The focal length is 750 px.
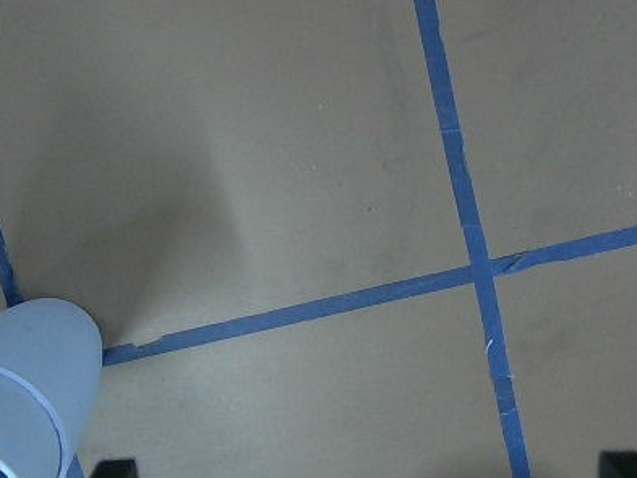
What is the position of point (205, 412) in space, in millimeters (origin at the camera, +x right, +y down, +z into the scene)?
(-63, 96, 421)

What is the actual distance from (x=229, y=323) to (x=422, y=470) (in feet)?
0.455

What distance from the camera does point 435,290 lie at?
0.399 metres

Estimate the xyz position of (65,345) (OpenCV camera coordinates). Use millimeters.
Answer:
(-118, 50, 354)

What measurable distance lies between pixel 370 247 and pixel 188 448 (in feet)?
0.508

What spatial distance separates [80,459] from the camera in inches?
16.97

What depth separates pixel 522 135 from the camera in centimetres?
37.5

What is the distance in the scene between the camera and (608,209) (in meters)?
0.385

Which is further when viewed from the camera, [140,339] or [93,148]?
[140,339]

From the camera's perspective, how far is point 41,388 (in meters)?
0.312

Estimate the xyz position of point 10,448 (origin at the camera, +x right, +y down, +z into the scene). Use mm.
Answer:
(-111, 75, 273)

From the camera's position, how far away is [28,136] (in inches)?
14.84

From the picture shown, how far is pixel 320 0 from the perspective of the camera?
1.168 ft

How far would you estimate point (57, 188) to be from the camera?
38.5cm

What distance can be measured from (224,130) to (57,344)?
0.425 ft

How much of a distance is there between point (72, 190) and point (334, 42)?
15.4 centimetres

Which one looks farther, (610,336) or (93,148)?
(610,336)

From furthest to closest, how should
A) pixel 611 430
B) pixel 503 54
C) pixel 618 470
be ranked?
1. pixel 611 430
2. pixel 503 54
3. pixel 618 470

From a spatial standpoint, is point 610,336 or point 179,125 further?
point 610,336

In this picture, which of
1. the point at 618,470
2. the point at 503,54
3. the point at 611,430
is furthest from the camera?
the point at 611,430

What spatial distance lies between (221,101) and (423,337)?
0.541ft

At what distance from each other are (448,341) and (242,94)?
0.559 ft

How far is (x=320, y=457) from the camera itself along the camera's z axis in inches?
16.87
